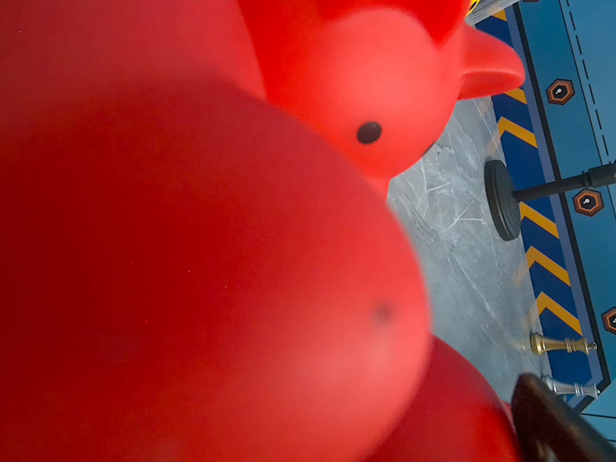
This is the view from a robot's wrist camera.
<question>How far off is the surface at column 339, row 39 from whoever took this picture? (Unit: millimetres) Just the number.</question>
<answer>72</answer>
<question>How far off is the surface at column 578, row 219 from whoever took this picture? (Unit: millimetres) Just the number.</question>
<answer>552</answer>
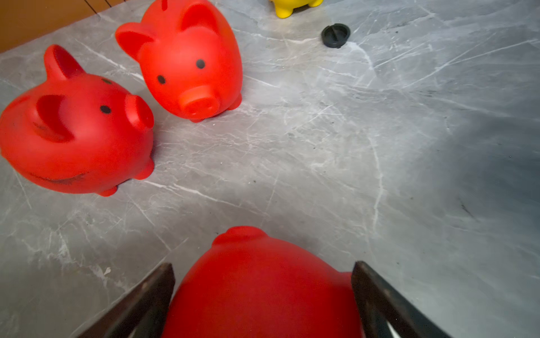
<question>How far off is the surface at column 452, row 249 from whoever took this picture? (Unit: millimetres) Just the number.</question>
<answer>147</answer>
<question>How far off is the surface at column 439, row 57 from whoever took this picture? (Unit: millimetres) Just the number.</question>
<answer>210</answer>
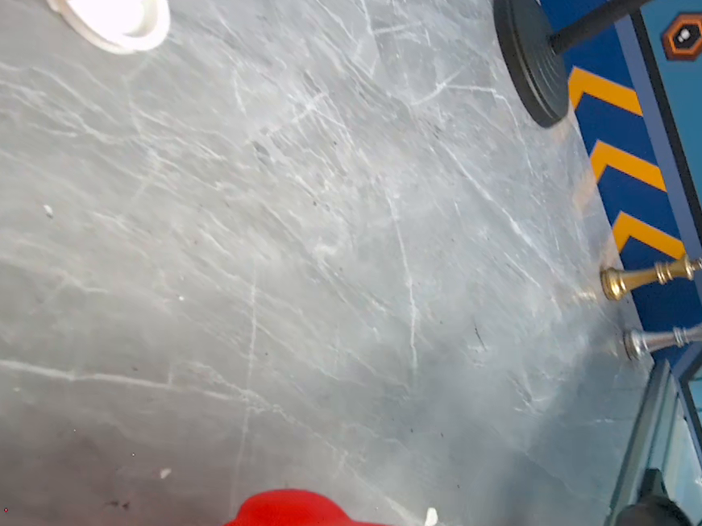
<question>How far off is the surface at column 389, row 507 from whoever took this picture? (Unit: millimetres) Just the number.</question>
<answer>206</answer>
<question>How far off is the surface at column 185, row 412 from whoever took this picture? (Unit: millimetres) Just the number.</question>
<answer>150</answer>
